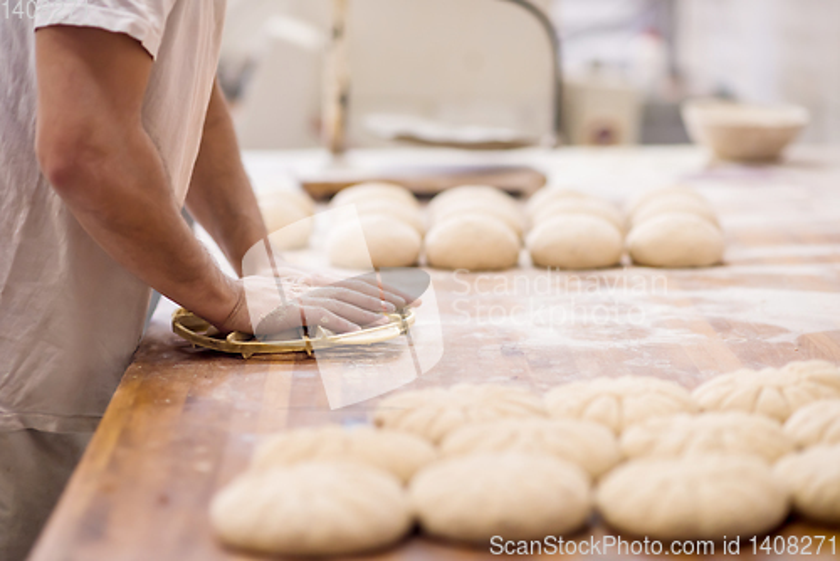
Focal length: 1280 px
Which lies at the greater depth: the dough ball at (693, 498) or the white bowl at (743, 128)?
I think the white bowl.
Length of the dough ball at (693, 498) (longest side)?
It measures roughly 0.5 feet.
Check the length of the white bowl at (743, 128).
I'd say 0.8 feet.
Estimate, in the real 3D scene, the distance from the white bowl at (743, 128) to the dough ball at (693, 498).
That's roughly 5.6 feet.
